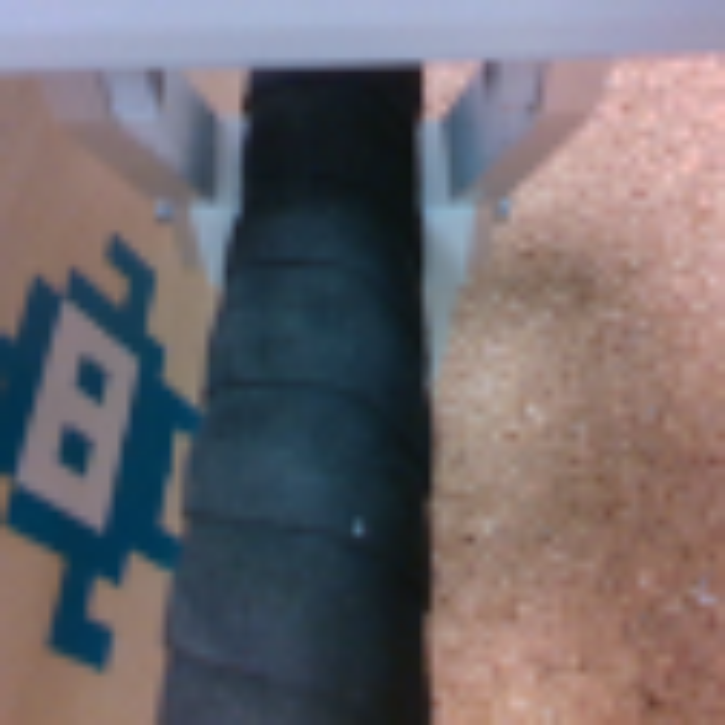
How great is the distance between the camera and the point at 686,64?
0.312 metres

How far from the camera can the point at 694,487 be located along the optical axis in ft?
0.776

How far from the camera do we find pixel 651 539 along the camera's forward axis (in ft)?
0.768

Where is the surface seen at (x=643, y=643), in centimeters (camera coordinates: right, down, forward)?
(6.6, 6.8, 22.2)

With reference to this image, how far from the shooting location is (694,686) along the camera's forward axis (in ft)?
0.698

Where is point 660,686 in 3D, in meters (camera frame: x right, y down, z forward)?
(0.068, 0.076, 0.216)

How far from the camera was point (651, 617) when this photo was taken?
22.5 centimetres

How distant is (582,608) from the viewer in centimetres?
23.3

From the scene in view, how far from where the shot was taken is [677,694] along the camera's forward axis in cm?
21.3

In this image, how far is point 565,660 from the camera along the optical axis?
0.748 ft

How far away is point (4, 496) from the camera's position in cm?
12.8
